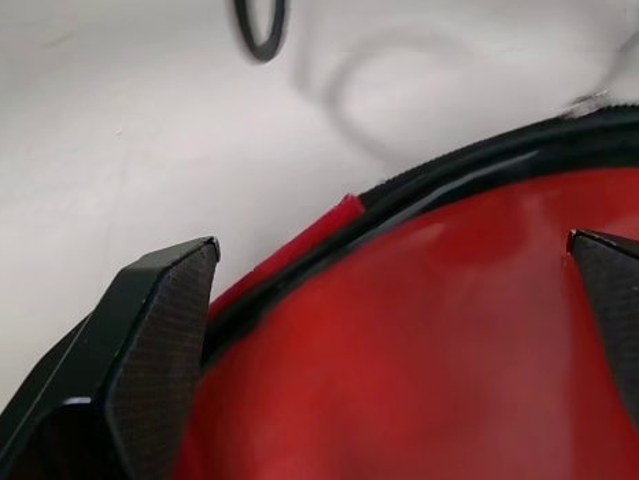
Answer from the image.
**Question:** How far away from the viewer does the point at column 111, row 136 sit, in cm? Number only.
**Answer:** 17.5

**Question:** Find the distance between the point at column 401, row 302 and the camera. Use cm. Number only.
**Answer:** 10.5

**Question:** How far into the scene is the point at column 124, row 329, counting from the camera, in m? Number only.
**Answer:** 0.067

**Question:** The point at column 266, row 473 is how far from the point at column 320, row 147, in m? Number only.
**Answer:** 0.096

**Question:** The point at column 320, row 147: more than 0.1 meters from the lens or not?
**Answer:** yes

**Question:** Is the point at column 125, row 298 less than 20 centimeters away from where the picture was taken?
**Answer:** yes

